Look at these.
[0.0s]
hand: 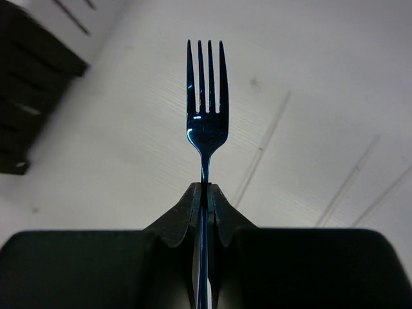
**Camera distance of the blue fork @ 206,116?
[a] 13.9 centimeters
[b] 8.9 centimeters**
[a] 13.9 centimeters

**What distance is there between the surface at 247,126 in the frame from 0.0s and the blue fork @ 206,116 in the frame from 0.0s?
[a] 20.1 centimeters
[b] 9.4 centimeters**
[a] 20.1 centimeters

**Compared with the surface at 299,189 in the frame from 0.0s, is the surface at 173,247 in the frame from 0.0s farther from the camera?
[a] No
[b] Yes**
[a] No

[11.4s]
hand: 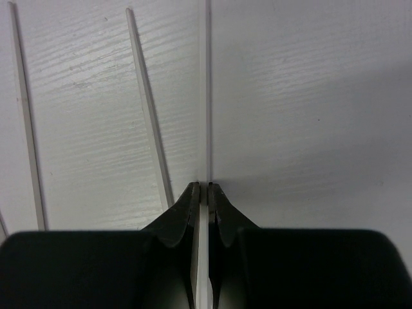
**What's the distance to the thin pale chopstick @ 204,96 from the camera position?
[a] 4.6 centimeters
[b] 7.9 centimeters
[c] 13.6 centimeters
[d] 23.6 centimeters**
[c] 13.6 centimeters

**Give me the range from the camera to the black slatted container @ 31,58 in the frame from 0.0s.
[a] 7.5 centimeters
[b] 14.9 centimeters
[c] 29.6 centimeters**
[c] 29.6 centimeters

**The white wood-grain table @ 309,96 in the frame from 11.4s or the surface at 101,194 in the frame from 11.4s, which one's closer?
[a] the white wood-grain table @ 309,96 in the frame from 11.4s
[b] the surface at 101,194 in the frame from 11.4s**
[a] the white wood-grain table @ 309,96 in the frame from 11.4s

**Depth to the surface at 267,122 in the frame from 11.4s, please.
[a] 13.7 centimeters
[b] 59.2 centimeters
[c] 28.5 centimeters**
[a] 13.7 centimeters

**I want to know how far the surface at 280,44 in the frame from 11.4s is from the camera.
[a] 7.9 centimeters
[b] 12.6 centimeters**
[b] 12.6 centimeters

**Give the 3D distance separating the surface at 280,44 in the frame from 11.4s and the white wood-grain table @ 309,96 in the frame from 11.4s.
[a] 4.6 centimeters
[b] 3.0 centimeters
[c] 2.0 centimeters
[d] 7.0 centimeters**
[b] 3.0 centimeters

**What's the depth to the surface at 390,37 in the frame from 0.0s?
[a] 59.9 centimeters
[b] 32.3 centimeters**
[b] 32.3 centimeters

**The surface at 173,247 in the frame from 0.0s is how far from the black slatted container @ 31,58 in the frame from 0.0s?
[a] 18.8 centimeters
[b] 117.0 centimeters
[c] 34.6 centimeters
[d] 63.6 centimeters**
[c] 34.6 centimeters

